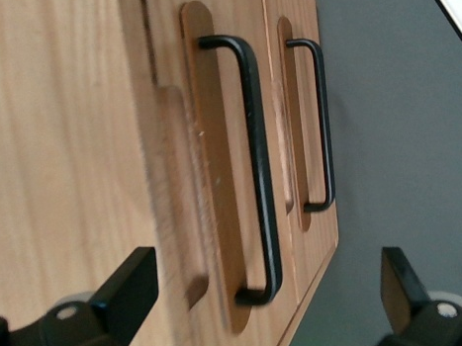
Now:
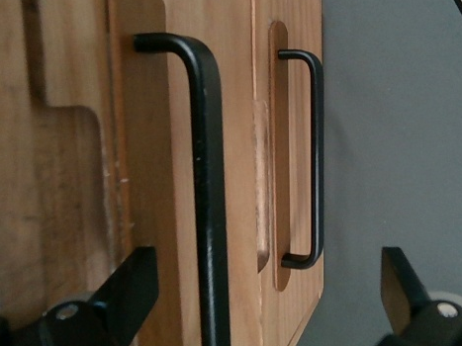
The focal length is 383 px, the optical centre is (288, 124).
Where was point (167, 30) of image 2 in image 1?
[215, 32]
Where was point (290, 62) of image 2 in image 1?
[295, 49]
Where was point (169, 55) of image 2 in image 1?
[218, 50]
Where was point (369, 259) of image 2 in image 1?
[374, 209]
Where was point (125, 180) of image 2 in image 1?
[201, 133]
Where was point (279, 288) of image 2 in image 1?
[303, 229]
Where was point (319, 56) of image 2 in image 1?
[317, 42]
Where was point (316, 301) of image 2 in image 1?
[333, 248]
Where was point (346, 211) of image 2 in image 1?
[352, 171]
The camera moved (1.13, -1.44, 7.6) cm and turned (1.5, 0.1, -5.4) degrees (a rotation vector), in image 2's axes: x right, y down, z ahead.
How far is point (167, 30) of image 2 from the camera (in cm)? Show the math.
Match in image 1: (215, 32)
Lens distortion: small
Corrected for the turn = (215, 32) rotated by (-1.5, -0.1, 5.4) degrees = (223, 36)
Disparity in x = 223 - 167 = 56 px
Pixels from centre = 223 - 288 = -65 px
Depth = (focal length × move right - pixels from centre × move ahead) / disparity = (383 × 1.13 - (-65) × 7.6) / 56 = (432.79 - (-494)) / 56 = 926.79 / 56 = 16.5 cm
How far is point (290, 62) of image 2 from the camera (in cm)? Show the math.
Match in image 1: (295, 49)
Lens distortion: small
Corrected for the turn = (295, 49) rotated by (-1.5, -0.1, 5.4) degrees = (301, 60)
Disparity in x = 301 - 290 = 11 px
Pixels from centre = 301 - 288 = 13 px
Depth = (focal length × move right - pixels from centre × move ahead) / disparity = (383 × 1.13 - 13 × 7.6) / 11 = (432.79 - 98.8) / 11 = 333.99 / 11 = 30.4 cm
